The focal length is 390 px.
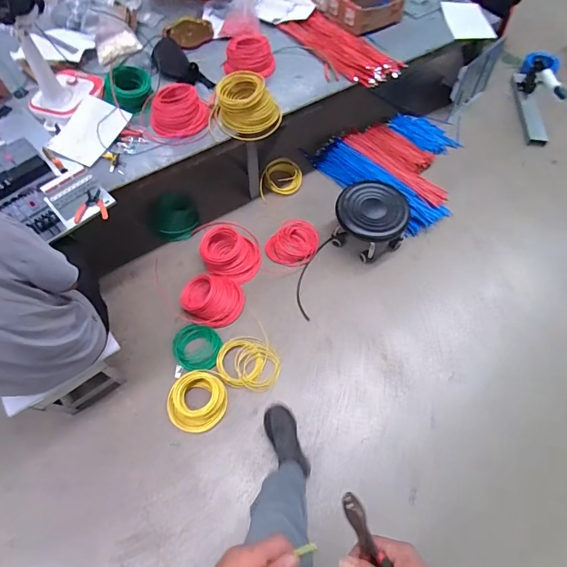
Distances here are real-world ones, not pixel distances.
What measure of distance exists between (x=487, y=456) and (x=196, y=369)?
111.5 centimetres

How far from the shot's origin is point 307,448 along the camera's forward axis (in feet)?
4.44

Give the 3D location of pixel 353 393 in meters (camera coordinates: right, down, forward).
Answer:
(0.265, 0.417, 1.457)

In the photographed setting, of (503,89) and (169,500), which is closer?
(169,500)

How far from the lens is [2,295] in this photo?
33.04 inches

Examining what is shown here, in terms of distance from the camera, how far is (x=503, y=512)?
1.35m

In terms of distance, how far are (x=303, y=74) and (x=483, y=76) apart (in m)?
1.08

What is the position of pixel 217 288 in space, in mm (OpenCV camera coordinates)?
(-267, 18, 1564)

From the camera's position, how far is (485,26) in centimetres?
186.6

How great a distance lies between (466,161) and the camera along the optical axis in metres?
1.96

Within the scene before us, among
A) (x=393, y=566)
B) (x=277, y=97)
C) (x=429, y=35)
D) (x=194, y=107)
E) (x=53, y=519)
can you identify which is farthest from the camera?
(x=429, y=35)

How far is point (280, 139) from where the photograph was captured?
6.384 ft

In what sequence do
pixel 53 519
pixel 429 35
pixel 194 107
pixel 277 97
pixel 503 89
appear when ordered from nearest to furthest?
pixel 53 519, pixel 194 107, pixel 277 97, pixel 429 35, pixel 503 89

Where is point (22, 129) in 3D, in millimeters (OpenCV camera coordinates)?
(-1008, -595, 1489)

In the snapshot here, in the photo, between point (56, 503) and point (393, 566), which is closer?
point (393, 566)

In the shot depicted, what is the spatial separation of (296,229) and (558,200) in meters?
1.20

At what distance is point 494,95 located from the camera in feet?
7.37

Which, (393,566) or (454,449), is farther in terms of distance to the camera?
(454,449)

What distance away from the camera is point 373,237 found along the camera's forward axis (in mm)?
1656

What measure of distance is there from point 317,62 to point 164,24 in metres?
0.79

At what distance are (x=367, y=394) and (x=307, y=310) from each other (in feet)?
1.34

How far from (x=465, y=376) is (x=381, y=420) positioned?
0.38m

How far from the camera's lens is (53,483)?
132.3 centimetres
